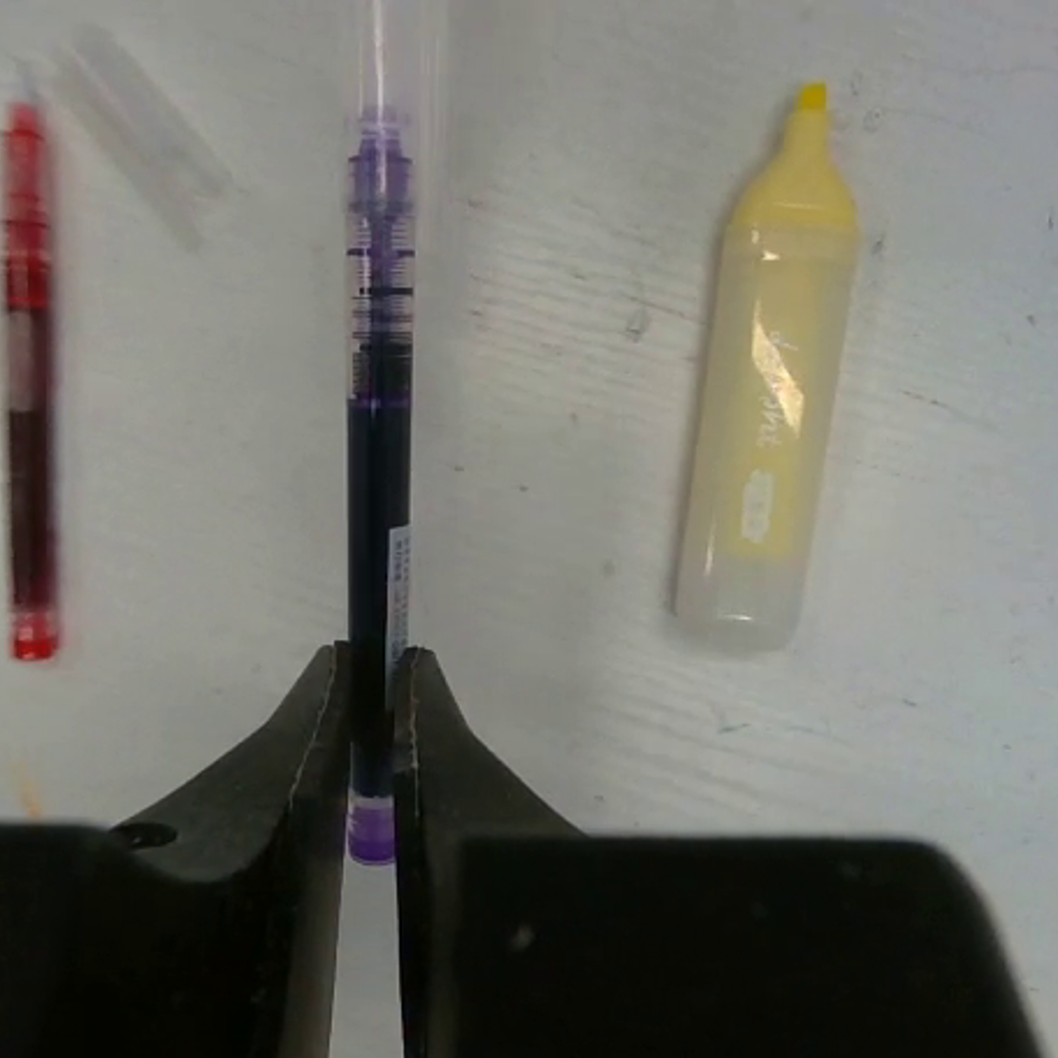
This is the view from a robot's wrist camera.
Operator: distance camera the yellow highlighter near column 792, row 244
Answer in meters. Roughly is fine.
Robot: 0.16 m
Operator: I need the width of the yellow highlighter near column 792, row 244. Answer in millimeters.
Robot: 23 mm
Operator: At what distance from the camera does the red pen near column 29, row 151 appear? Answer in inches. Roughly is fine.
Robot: 7 in
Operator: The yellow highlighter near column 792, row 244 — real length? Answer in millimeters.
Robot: 106 mm
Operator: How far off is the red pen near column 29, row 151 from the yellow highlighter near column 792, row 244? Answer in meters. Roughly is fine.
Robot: 0.15 m
